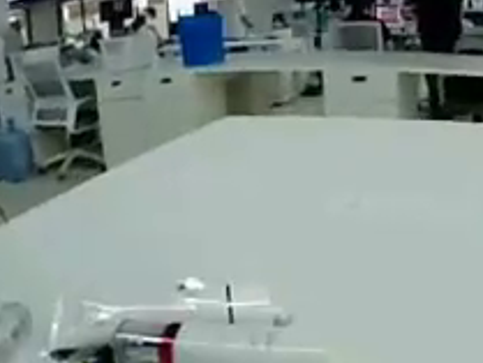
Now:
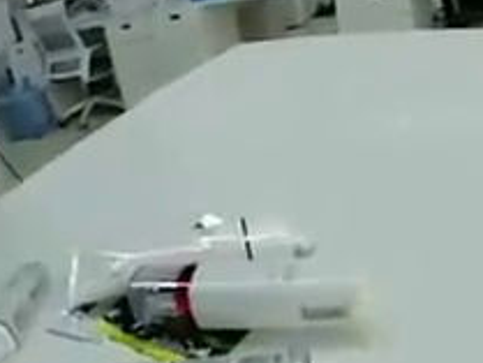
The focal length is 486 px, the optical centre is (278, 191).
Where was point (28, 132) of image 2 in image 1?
[8, 175]
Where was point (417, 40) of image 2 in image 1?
[405, 127]
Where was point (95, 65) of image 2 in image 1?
[81, 118]
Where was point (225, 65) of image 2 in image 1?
[215, 134]
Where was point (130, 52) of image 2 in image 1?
[117, 109]
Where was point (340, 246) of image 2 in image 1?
[318, 320]
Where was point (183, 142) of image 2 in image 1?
[169, 206]
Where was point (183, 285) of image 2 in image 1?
[167, 341]
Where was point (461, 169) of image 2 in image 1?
[437, 256]
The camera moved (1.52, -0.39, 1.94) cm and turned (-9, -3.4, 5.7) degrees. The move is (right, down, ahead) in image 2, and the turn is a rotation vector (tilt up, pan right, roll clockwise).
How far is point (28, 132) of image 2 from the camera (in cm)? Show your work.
Same point in image 1: (8, 175)
Lens distortion: too large to triangulate
Depth by eye ≈ 338.0 cm
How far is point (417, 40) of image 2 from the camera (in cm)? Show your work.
Same point in image 1: (405, 127)
Lens distortion: too large to triangulate
Depth by eye ≈ 98.6 cm
